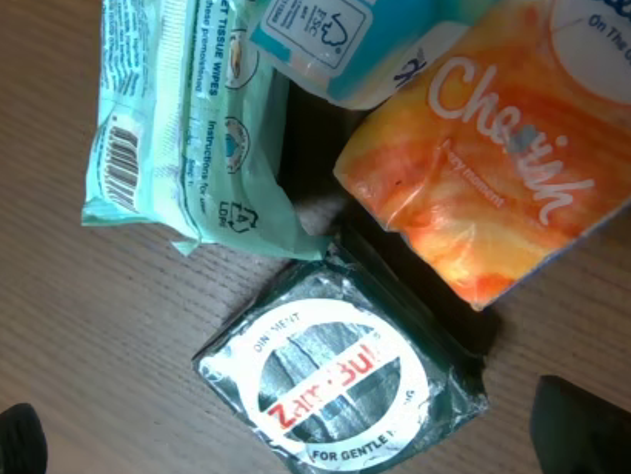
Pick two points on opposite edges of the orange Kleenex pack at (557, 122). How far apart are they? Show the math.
Real span: about 4.9 cm
Endpoints: (481, 20), (621, 207)
Span in the image = sqrt((621 - 481)^2 + (207 - 20)^2) = 234 px
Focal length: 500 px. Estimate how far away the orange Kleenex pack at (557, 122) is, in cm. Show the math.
Depth = focal length * real span / span in the image = 500 * 4.9 / 234 = 10.5 cm
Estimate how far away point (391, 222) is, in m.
0.12
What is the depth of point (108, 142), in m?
0.14
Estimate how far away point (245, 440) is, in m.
0.19
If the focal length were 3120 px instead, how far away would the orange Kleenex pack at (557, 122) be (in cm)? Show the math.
Depth = focal length * real span / span in the image = 3120 * 4.9 / 234 = 65.3 cm
